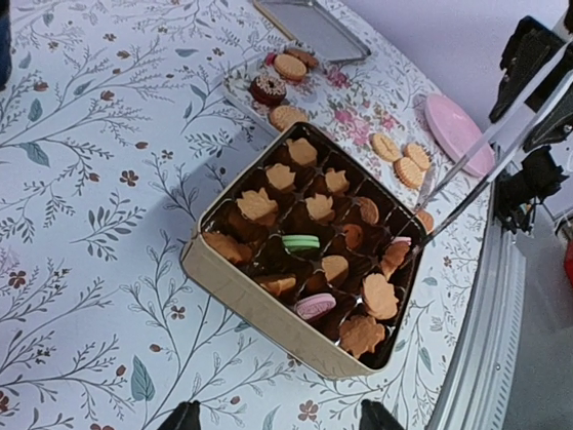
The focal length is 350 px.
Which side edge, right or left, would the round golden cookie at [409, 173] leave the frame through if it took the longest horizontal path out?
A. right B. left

B.

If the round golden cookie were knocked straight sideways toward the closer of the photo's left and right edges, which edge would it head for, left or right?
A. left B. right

B.

